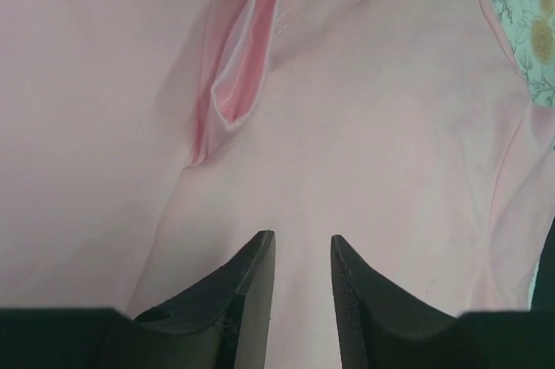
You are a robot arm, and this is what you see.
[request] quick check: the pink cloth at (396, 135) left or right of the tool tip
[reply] right
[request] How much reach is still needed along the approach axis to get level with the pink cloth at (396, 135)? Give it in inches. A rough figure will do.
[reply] approx. 4 inches
